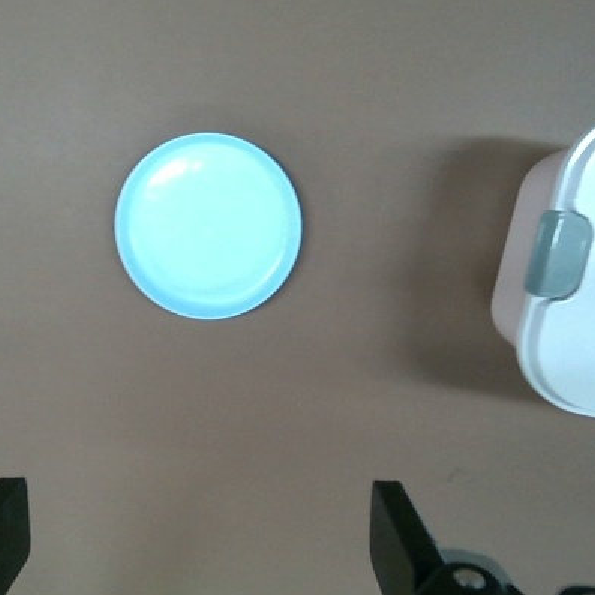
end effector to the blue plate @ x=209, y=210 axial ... 0.433 metres.
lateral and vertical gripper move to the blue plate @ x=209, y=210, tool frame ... Left by 0.017 metres, up by 0.108 metres.
